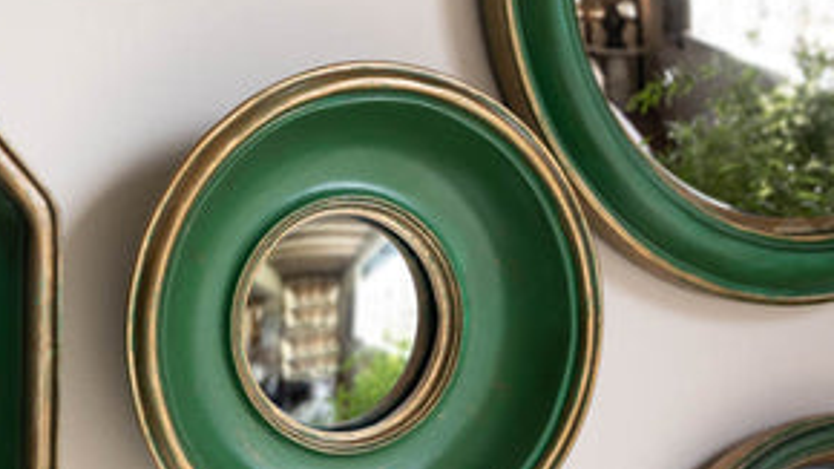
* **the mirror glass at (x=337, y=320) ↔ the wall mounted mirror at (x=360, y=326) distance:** 1.2 centimetres
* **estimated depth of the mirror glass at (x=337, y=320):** 106.1 centimetres
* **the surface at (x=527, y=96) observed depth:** 109.9 centimetres
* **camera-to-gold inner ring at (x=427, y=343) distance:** 108.8 centimetres
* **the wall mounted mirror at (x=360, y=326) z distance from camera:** 106.7 centimetres
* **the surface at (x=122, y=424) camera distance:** 104.6 centimetres
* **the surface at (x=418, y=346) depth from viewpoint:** 108.6 centimetres
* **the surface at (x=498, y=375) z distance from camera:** 109.9 centimetres
